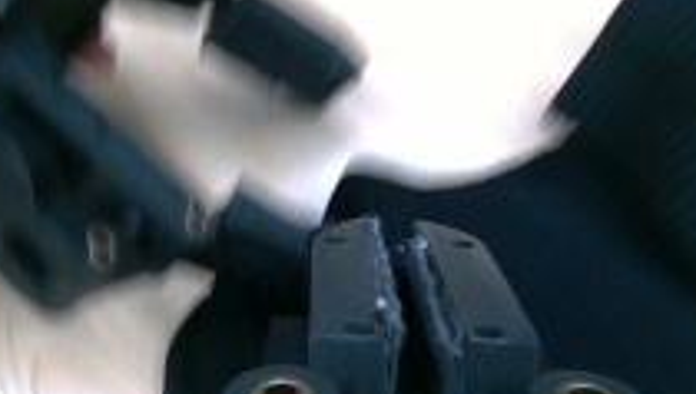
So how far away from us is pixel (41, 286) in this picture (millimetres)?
133 millimetres
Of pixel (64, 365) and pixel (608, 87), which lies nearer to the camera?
pixel (64, 365)
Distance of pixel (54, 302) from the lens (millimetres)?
134 millimetres
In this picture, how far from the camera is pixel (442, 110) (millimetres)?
229 millimetres
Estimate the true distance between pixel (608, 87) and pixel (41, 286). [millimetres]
161 millimetres
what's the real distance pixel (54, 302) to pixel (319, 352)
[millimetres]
79 millimetres
